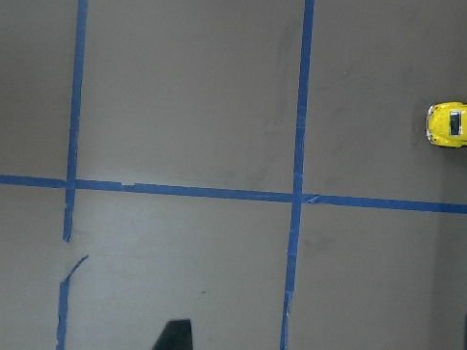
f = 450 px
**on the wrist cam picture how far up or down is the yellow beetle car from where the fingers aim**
Up 7.2 centimetres.

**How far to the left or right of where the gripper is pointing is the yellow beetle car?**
Right 15.3 centimetres.

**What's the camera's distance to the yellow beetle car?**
45.7 centimetres.

